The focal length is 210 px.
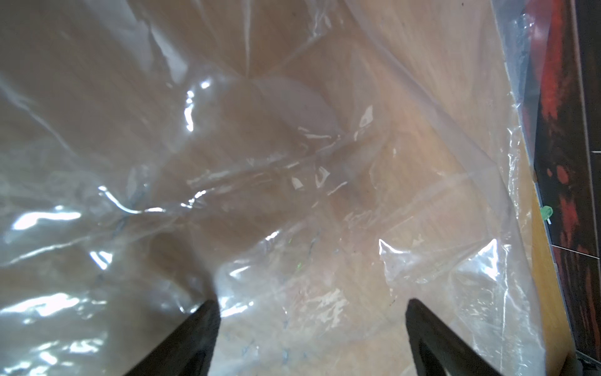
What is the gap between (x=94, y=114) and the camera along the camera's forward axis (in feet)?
0.243

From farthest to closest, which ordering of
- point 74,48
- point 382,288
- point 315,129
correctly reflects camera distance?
point 382,288, point 315,129, point 74,48

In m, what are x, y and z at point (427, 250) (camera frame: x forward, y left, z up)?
(0.182, -0.105, -0.050)

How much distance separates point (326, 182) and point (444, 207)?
0.423ft

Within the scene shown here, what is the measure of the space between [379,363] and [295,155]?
6.61 inches

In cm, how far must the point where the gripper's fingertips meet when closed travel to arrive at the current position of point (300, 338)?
4.7

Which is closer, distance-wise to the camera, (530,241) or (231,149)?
(231,149)

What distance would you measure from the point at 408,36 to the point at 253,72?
0.392ft

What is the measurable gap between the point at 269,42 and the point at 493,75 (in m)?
0.238

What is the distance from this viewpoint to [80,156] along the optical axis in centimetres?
7.3

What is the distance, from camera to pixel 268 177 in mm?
107

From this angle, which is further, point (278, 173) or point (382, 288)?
point (382, 288)

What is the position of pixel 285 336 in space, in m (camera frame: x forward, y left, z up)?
(0.121, 0.011, -0.080)

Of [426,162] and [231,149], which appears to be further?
[426,162]

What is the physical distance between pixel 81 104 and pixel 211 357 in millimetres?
102

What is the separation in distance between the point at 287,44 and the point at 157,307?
12.9 centimetres

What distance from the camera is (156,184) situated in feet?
0.278

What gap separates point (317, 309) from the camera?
0.131 meters

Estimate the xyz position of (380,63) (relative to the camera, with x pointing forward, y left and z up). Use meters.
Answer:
(0.137, -0.049, 0.076)

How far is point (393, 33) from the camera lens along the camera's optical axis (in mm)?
141

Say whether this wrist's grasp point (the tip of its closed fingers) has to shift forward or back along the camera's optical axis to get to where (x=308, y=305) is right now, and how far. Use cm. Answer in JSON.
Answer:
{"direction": "forward", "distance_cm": 3.2}

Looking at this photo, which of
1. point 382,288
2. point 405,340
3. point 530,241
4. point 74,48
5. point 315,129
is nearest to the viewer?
point 74,48

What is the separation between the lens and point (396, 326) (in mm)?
172

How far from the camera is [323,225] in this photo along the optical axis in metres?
0.127

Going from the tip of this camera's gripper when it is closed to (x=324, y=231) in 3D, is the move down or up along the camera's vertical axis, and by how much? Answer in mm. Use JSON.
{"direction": "up", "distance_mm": 26}

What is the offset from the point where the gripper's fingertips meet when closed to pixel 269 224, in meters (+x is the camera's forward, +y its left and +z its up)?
(0.015, 0.019, 0.033)

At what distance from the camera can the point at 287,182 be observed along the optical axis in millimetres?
113
